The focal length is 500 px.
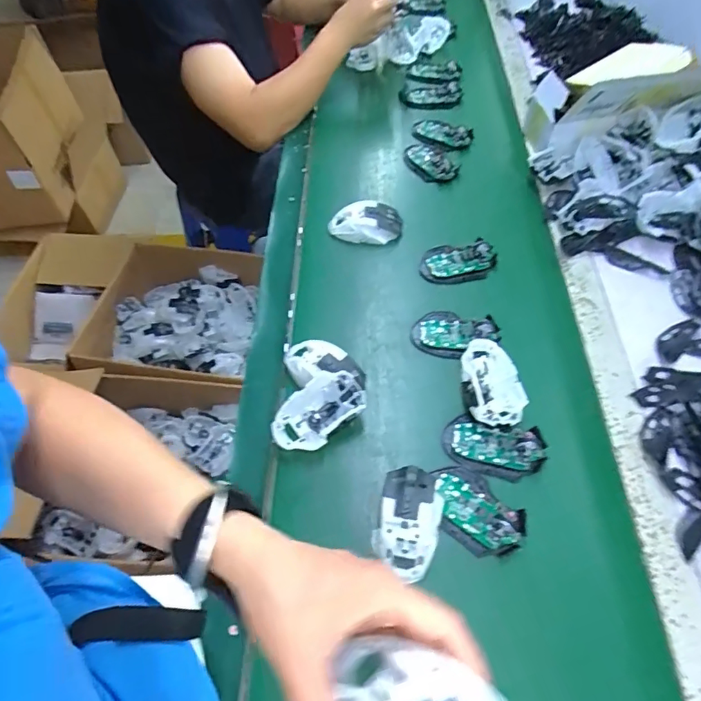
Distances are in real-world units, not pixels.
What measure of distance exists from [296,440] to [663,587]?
413 mm

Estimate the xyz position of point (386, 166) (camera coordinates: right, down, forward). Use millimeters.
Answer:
(64, -330, 891)

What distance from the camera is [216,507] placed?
291 millimetres

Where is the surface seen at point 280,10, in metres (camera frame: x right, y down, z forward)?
(-0.166, -0.804, 1.171)

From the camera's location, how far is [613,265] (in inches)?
29.47

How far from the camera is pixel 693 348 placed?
25.89 inches

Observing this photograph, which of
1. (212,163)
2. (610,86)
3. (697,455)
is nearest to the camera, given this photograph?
(697,455)

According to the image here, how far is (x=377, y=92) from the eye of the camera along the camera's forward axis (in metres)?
1.04

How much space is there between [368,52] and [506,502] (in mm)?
996

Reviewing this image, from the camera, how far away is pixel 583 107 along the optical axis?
0.79m

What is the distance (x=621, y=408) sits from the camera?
2.021 ft

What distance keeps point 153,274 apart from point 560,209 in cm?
100.7

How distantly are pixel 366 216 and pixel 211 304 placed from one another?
1.931 ft

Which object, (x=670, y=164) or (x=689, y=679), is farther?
(x=670, y=164)

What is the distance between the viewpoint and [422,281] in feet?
2.44

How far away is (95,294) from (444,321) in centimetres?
125.9

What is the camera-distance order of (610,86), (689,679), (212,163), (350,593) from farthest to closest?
(212,163) → (610,86) → (689,679) → (350,593)

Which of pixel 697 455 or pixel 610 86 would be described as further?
pixel 610 86

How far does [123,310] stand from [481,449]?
3.278 ft

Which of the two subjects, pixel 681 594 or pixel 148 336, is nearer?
pixel 681 594

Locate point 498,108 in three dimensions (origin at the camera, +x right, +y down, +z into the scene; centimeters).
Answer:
(29.2, -47.8, 98.0)

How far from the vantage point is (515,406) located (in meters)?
0.60

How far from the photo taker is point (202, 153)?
117.2cm
